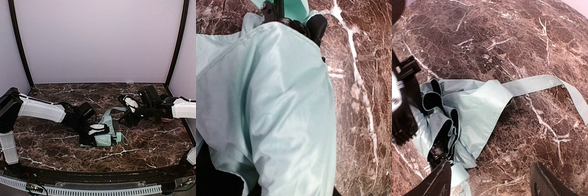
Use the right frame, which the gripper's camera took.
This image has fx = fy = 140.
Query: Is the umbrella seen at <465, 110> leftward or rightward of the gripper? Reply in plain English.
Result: With respect to the fingers, the umbrella seen at <465, 110> is located on the left.
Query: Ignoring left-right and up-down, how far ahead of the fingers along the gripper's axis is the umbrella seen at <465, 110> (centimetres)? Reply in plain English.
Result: Along the gripper's pointing direction, the umbrella seen at <465, 110> lies ahead of the fingertips by 10.7 cm.
